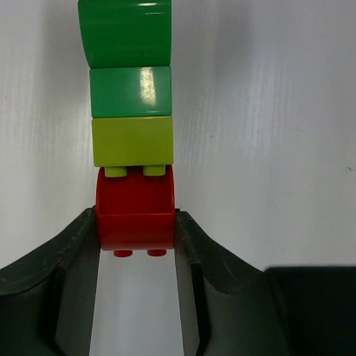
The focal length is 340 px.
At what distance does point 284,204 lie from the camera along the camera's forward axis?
0.252 m

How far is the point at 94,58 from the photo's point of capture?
123mm

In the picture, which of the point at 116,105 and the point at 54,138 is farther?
the point at 54,138

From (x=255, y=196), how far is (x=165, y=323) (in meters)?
0.111

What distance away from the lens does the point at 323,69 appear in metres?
0.256

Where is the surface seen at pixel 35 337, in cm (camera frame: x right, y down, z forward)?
(-2.7, 3.1, 6.4)

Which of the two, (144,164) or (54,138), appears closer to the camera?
(144,164)

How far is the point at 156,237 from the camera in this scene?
0.140 metres

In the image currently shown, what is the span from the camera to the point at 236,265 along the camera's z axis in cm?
8.8

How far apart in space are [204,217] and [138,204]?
113mm

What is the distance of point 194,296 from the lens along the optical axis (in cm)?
8.3

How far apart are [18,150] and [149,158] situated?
13.8cm

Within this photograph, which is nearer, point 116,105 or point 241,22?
point 116,105

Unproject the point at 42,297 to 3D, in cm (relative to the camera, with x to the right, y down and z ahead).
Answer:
(-2.8, 2.5, 6.8)

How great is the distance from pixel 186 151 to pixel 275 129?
0.067m

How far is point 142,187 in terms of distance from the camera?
0.138 metres

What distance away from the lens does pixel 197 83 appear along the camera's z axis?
24.4cm
